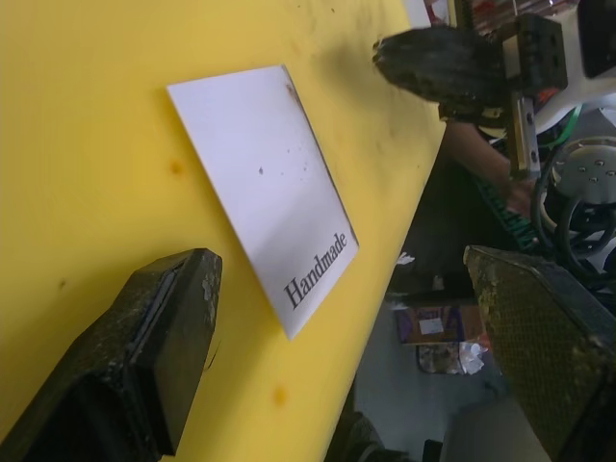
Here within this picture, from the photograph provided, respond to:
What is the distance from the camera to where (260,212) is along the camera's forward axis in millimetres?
120

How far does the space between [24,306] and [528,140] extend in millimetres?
211

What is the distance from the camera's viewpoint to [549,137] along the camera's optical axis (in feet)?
0.75

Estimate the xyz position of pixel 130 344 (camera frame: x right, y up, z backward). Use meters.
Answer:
(-0.029, -0.018, -0.061)

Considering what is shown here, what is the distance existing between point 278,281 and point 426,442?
8.59 inches

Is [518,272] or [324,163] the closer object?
[518,272]

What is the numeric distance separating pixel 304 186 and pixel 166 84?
6.1 cm

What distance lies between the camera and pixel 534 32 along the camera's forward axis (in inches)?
7.09

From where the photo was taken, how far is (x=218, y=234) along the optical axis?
0.359 ft

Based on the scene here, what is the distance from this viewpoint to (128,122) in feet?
0.30

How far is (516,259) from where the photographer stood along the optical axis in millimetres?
83

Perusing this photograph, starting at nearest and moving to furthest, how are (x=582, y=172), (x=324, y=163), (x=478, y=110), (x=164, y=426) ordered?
(x=164, y=426) < (x=324, y=163) < (x=478, y=110) < (x=582, y=172)

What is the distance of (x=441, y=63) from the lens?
6.73 inches

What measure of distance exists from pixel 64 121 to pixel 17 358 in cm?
4.8

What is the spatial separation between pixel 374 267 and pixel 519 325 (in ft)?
0.40

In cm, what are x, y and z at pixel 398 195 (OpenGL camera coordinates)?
(6.0, 2.4, -25.2)

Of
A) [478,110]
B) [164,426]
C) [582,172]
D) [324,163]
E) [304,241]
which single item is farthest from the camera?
[582,172]

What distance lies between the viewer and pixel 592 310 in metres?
0.07

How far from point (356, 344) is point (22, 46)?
0.15m

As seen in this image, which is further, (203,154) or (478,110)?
(478,110)

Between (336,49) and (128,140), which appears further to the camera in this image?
(336,49)

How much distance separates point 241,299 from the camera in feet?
0.37

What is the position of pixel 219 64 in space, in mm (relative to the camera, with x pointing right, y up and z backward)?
(-30, 56, -125)
